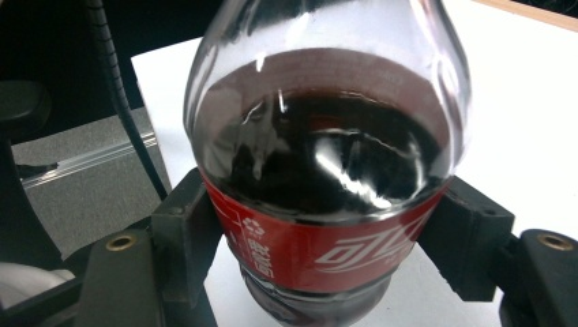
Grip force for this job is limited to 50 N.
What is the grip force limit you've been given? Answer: My grip force limit for this job is 50 N.
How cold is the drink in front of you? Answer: I can't tell its temperature from a photo.
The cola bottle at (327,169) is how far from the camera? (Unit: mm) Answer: 67
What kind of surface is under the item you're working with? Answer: A flat white surface
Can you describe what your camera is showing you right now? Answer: My two dark gripper jaws are on either side of a clear plastic bottle with a red label and dark liquid inside. The bottle stands over a white surface, and a grey floor and some dark items are visible to the left.
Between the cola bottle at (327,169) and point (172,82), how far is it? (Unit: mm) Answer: 340
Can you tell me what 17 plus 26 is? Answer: It's 43
